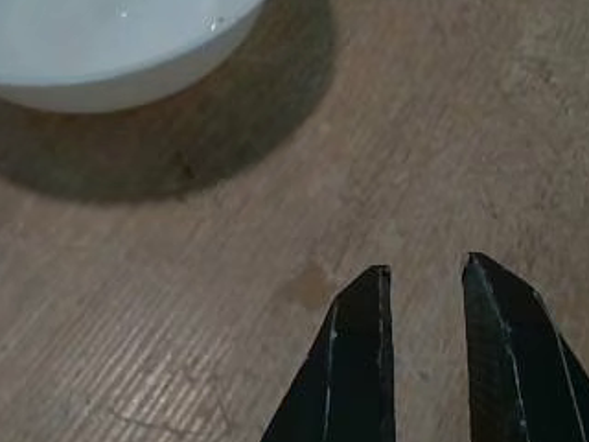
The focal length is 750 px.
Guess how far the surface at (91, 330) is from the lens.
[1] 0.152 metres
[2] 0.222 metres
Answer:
2
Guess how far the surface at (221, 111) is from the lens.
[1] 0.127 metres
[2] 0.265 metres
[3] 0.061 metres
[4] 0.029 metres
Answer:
2
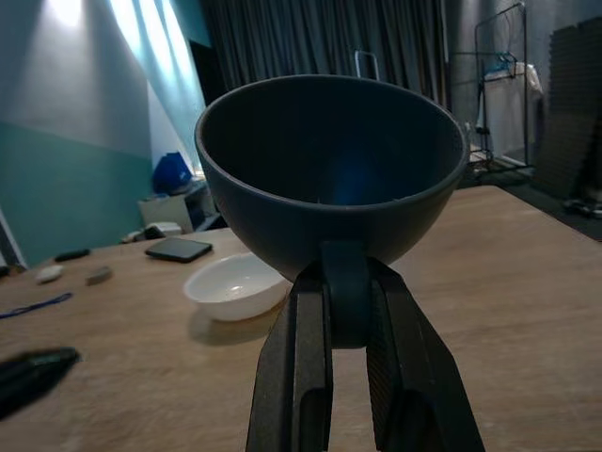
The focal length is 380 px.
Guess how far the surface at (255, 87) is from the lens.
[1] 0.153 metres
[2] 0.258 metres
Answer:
1
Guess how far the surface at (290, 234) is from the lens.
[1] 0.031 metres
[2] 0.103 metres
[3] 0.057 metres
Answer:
2
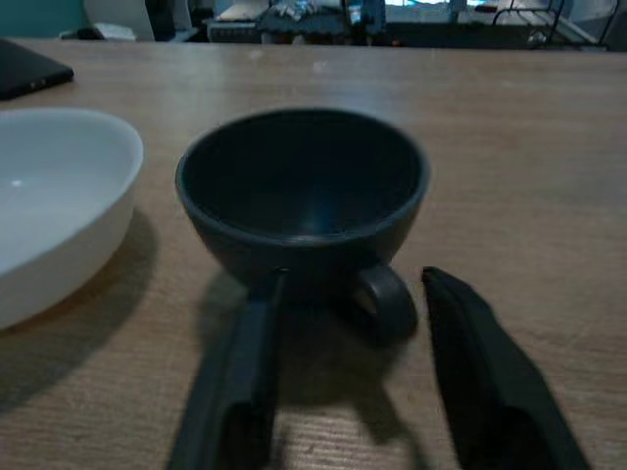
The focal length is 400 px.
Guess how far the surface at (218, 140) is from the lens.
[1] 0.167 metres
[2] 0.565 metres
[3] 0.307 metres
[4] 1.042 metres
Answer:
1
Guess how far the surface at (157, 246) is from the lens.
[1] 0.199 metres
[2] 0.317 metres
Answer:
1
